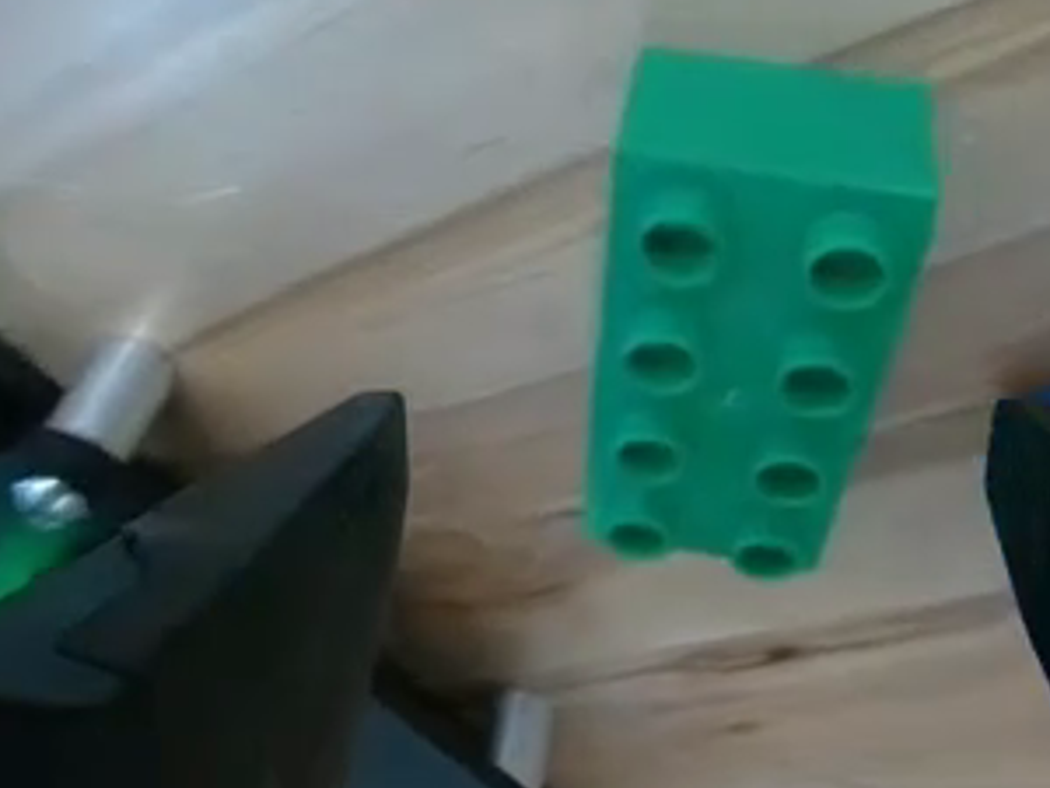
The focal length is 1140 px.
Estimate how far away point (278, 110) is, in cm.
13.4
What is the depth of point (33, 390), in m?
0.17
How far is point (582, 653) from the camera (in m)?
0.21
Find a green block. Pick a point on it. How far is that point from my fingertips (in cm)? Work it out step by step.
Where the fingertips would meet: pixel (721, 453), depth ≈ 11.0 cm
Green block: pixel (768, 309), depth ≈ 11.7 cm
Ahead = object depth - fingertip depth = 11.7 - 11.0 = 0.7 cm
Right of the fingertips ≈ 0.6 cm
Down from the fingertips ≈ -1.3 cm
Total distance = √(ahead² + right² + down²) = √(0.7² + 0.6² + (-1.3)²) = 1.6 cm
